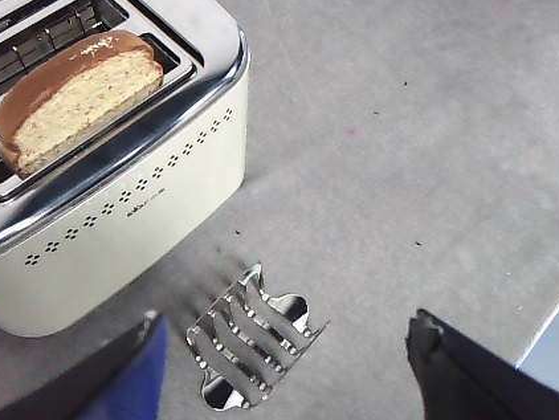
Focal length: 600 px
[request] What distance is the rack at (x=248, y=335) from the camera at? Answer in m.
[reply] 0.505 metres
[request] What's the camera depth reading for pixel (x=102, y=280)? Answer in m.
[reply] 0.457 metres
[request] Which is closest to the camera between pixel (x=207, y=217) and the toaster at (x=121, y=207)?
[reply] the toaster at (x=121, y=207)
